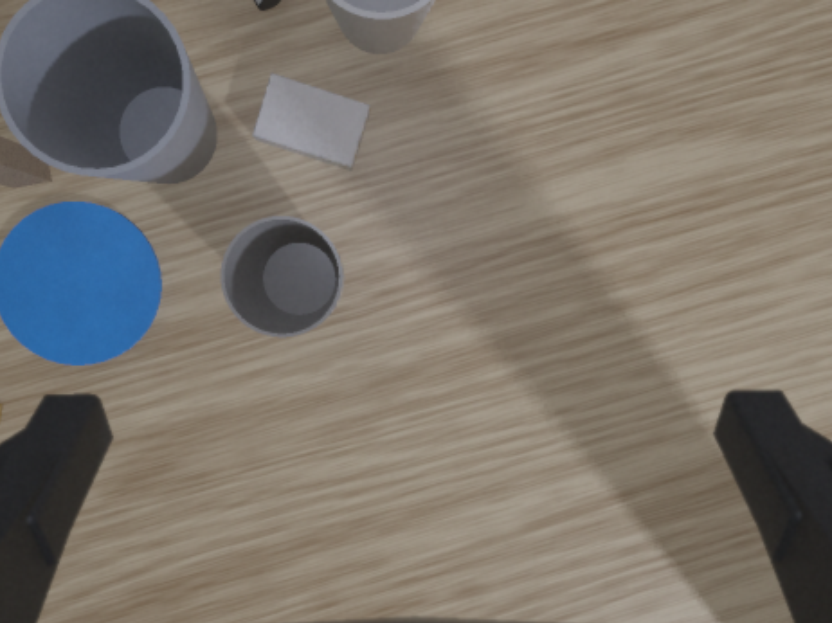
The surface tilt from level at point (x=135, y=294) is 0°.
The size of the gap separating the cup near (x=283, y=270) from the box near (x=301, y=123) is 0.043 m.
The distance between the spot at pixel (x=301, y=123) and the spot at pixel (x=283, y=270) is 0.082 m.
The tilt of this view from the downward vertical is 4°.
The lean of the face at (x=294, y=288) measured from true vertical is 90°.
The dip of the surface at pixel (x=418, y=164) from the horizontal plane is 0°.
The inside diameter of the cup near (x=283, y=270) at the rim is 0.053 m.
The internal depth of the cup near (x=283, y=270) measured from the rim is 0.080 m.
